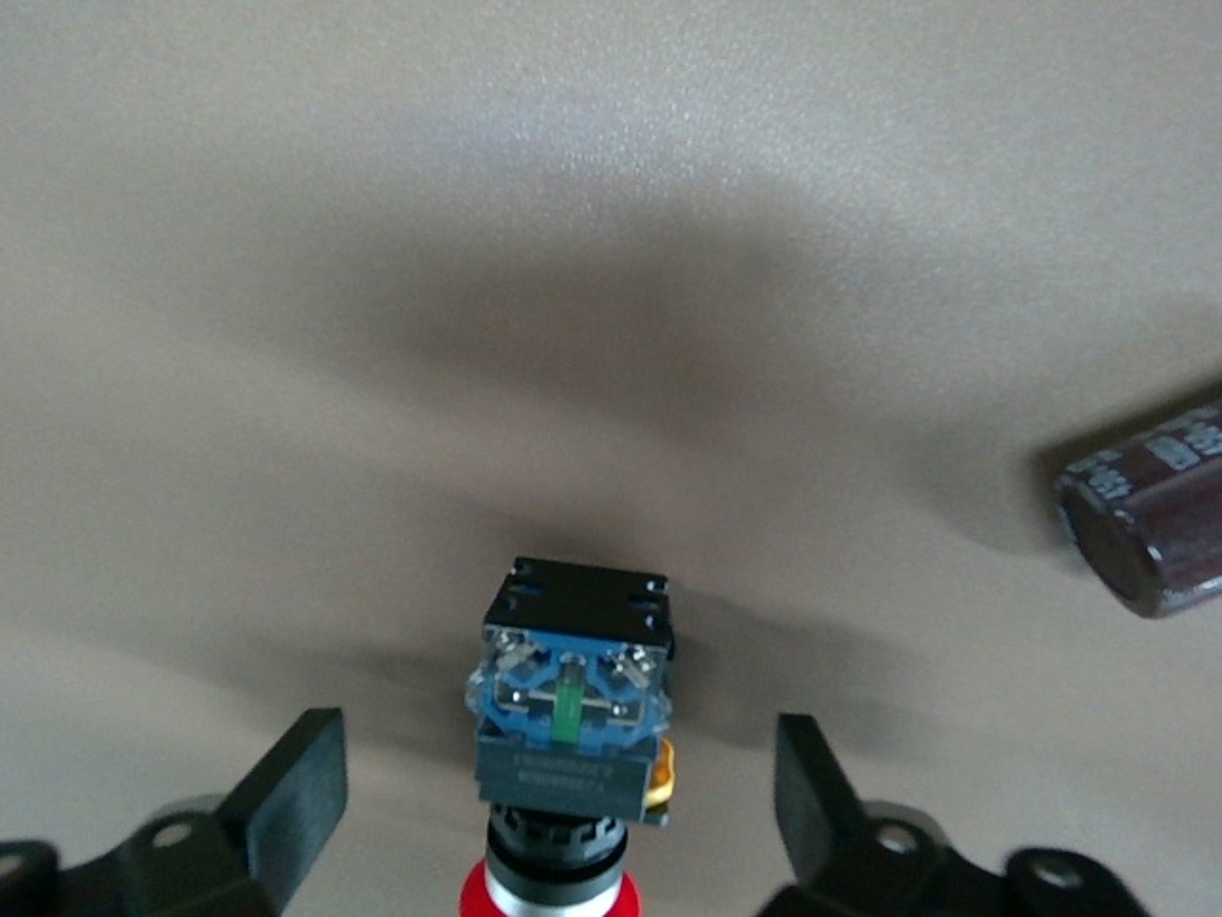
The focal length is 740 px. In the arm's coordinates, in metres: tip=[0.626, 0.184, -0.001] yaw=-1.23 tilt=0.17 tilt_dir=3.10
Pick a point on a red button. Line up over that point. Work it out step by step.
Red button: pixel (560, 841)
Spot straight below the gripper: (567, 730)
Offset right in the picture ~ 0.001 m
Offset up in the picture ~ -0.007 m
Picture right, in the arm's axes = (cos(yaw), sin(yaw)) = (cos(-1.23), sin(-1.23)) = (0.334, -0.942)
Picture up, in the arm's axes = (-sin(yaw), cos(yaw)) = (0.942, 0.334)
Move = offset right * picture right + offset up * picture up = 0.001 * (0.334, -0.942) + (-0.007) * (0.942, 0.334) = (-0.006, -0.003) m
New position = tip + move = (0.626, 0.184) + (-0.006, -0.003) = (0.620, 0.181) m
Length of the move = sqrt((-0.006)**2 + (-0.003)**2) = 0.007 m
Lined up before the move (within 0.02 m)? 0.007 < 0.02, so yes
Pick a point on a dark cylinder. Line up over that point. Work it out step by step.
Dark cylinder: pixel (1154, 509)
Spot straight below the gripper: (567, 730)
Offset right in the picture ~ 0.101 m
Offset up in the picture ~ 0.061 m
Picture right, in the arm's axes = (cos(yaw), sin(yaw)) = (cos(-1.23), sin(-1.23)) = (0.334, -0.942)
Picture up, in the arm's axes = (-sin(yaw), cos(yaw)) = (0.942, 0.334)
Move = offset right * picture right + offset up * picture up = 0.101 * (0.334, -0.942) + 0.061 * (0.942, 0.334) = (0.091, -0.075) m
New position = tip + move = (0.626, 0.184) + (0.091, -0.075) = (0.717, 0.109) m
Length of the move = sqrt(0.091**2 + (-0.075)**2) = 0.118 m
Lined up before the move (within 0.02 m)? 0.118 >= 0.02, so no
